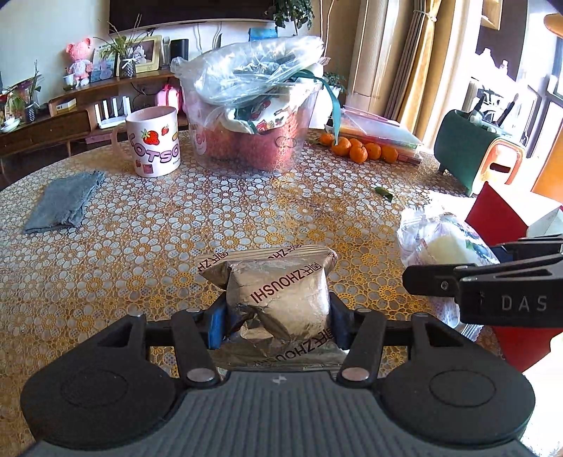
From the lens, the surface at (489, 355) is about 0.05 meters away.
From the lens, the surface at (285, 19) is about 1.25 meters away.
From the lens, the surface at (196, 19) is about 1.23 meters away.
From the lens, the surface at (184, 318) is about 0.09 meters away.
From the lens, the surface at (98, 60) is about 1.23 meters away.
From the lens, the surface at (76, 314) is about 0.19 meters away.
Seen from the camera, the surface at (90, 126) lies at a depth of 1.30 meters.
